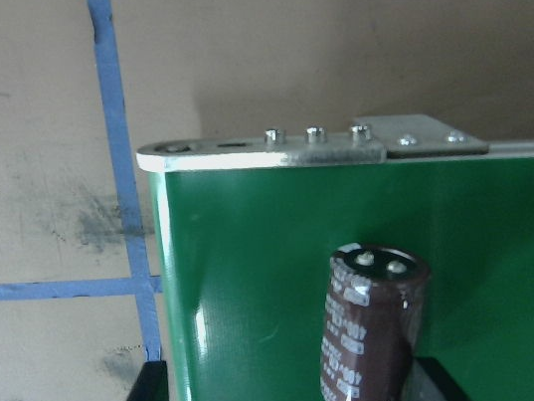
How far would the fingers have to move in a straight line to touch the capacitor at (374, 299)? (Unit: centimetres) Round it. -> Approx. 5 centimetres.
